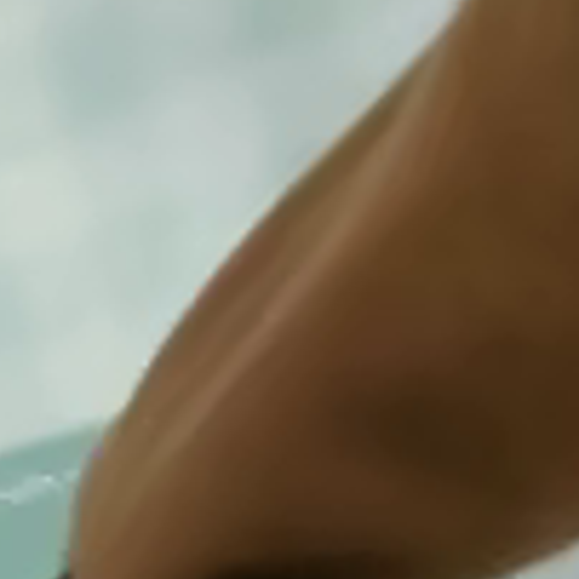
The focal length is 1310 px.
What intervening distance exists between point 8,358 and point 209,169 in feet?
0.409

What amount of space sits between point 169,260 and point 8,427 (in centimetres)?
10.7

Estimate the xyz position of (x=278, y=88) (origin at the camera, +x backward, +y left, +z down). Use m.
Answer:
(-0.524, 0.005, -0.079)

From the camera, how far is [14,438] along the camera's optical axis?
57.1 centimetres

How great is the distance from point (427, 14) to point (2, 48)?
0.592ft

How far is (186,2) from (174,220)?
0.087m

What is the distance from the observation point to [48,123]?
1.817ft

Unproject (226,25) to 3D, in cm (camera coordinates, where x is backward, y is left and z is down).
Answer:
(-52.7, 2.5, -10.5)

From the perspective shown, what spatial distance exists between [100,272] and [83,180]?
3.9 cm

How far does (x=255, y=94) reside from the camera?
52.7cm

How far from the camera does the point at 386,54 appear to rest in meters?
0.510

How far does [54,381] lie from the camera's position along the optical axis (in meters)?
0.562

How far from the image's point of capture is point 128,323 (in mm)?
551

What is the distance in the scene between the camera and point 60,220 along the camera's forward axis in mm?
556

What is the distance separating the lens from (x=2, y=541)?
0.575m

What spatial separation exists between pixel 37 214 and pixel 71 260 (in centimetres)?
2.5

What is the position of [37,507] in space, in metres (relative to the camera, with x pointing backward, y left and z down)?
(-0.570, 0.111, 0.097)

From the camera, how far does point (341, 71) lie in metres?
0.517
